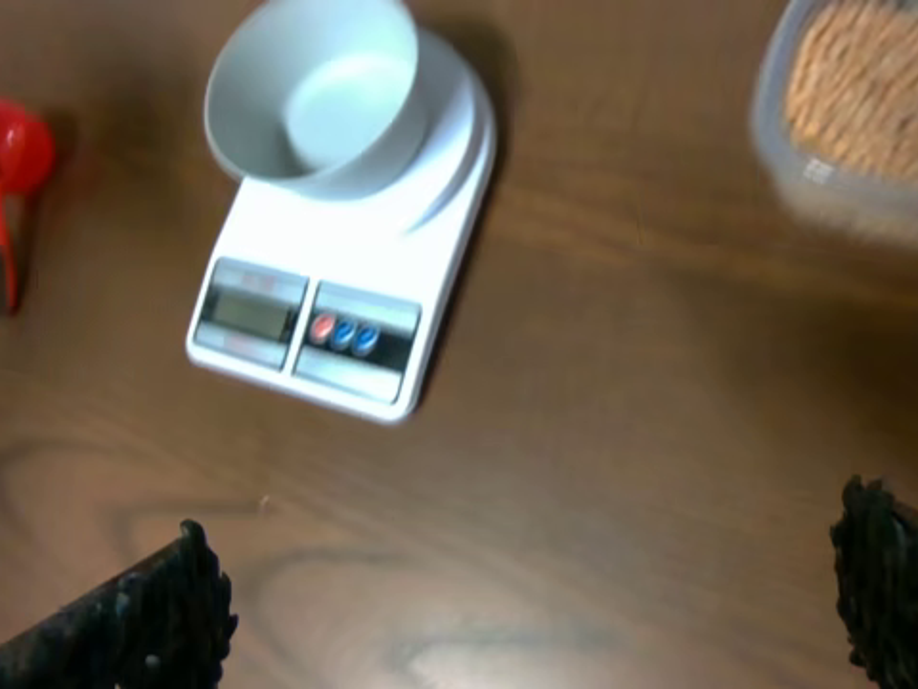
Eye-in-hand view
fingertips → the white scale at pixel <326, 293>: 279 mm
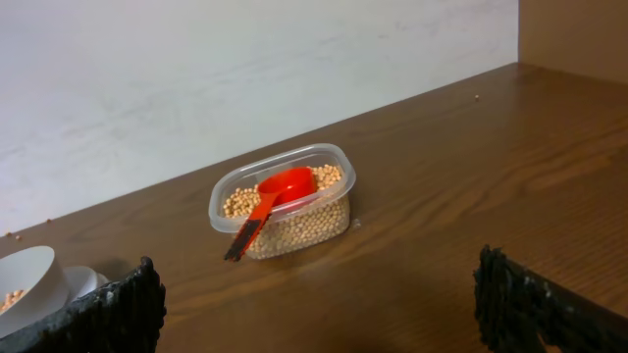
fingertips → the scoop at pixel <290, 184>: 245 mm
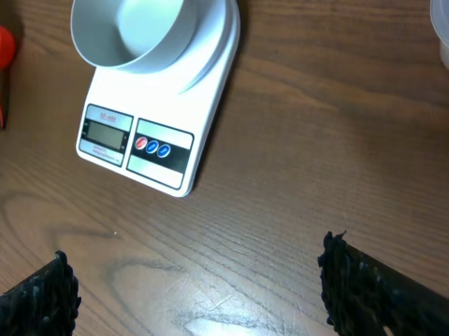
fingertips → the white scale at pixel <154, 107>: 226 mm
